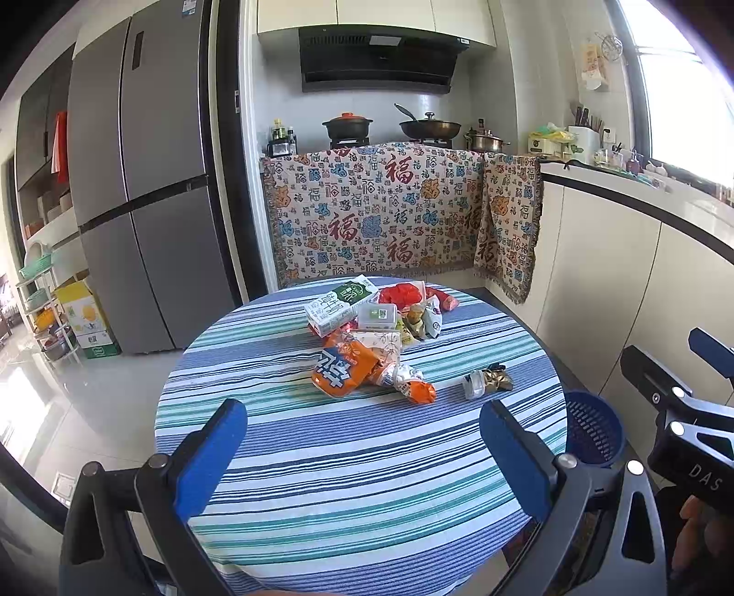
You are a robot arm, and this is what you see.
[request] How much farther from the viewer is the spot at (340, 77) than the spot at (313, 438)? Give it in centimetres. Round it. Reply in plain English.
[reply] I'd say 80 centimeters.
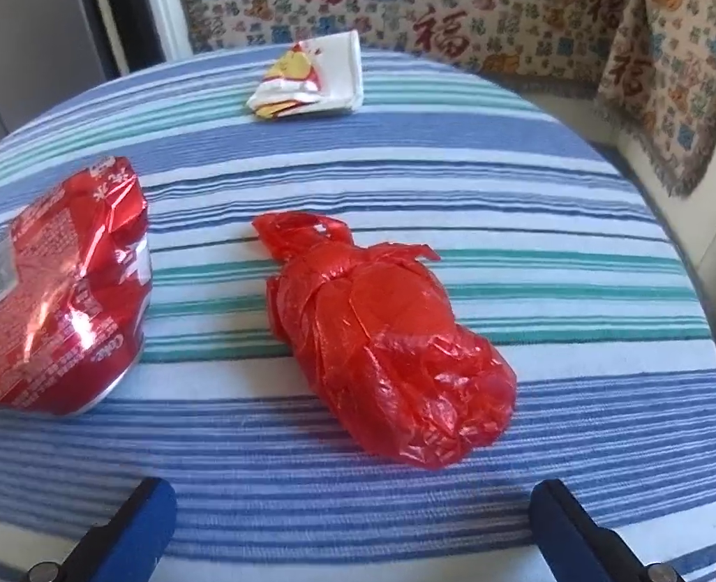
[request] How much farther from the viewer is the spot at (576, 213) than the spot at (621, 463)? Give it in centimetres. Round it. Reply in plain English.
[reply] I'd say 8 centimeters.
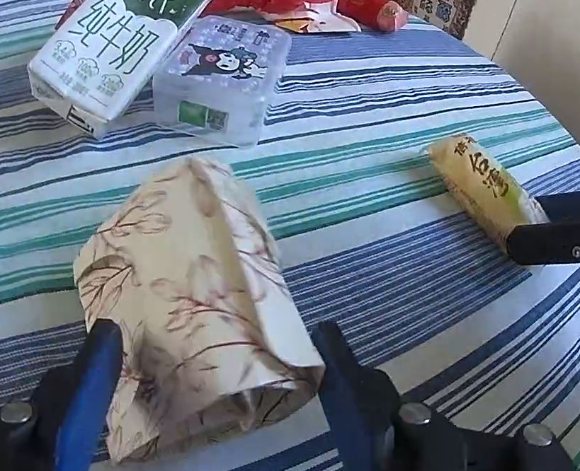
[request] How much farther from the viewer is the spot at (393, 95) than the spot at (24, 437)? Give it in centimetres. Round it. Reply in plain English.
[reply] I'd say 23 centimeters.
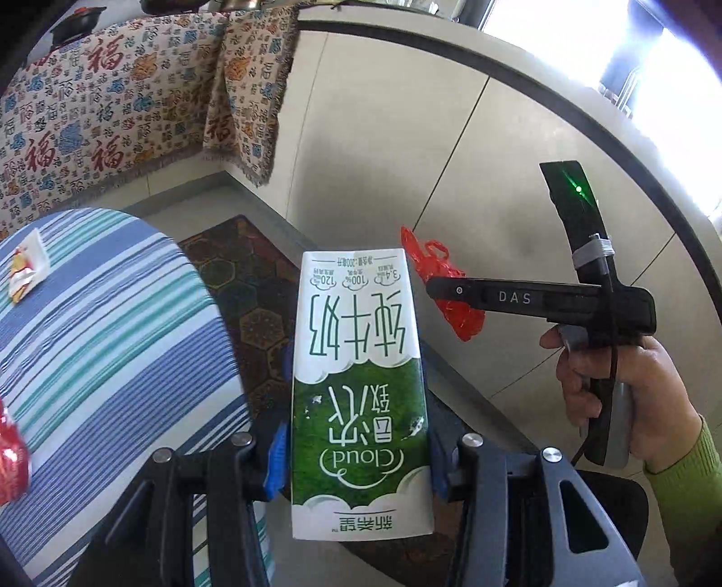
[request] How much farther from the viewer is the spot at (200, 360) than the spot at (299, 491)? Give it in centimetres. Round it. Reply in plain English.
[reply] I'd say 11 centimeters.
